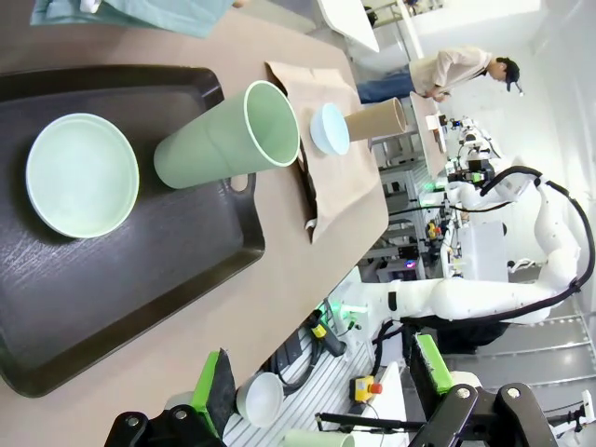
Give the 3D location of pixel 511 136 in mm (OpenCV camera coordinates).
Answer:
(2867, -1239, 3792)

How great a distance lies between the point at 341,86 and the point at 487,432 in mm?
903

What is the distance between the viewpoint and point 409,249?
252.3 centimetres

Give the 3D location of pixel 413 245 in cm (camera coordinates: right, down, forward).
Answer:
(89.5, 12.8, 250.8)

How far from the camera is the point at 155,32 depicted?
0.39 meters

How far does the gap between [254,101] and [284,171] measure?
0.28m

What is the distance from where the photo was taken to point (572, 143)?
313.2 centimetres

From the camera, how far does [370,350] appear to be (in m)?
1.21

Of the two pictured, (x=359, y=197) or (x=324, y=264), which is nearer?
(x=324, y=264)

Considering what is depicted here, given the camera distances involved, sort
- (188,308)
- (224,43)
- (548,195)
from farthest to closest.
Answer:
(548,195) > (224,43) > (188,308)

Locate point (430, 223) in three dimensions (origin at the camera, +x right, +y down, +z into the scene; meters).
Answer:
(0.991, -0.036, 2.397)

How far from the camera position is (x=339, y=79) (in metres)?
0.90

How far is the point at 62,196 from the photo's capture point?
27.1 cm

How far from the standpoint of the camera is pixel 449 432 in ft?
0.23

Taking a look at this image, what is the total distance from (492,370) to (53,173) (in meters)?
4.00

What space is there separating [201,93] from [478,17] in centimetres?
399.3

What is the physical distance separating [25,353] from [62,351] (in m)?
0.04

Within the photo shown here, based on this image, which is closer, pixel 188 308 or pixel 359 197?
pixel 188 308

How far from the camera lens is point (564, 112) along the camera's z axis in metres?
3.10

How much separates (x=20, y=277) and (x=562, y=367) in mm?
4162

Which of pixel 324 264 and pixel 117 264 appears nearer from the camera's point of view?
pixel 117 264

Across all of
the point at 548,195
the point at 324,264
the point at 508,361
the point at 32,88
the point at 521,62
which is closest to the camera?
the point at 32,88

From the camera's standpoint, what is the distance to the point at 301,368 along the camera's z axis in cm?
82.4
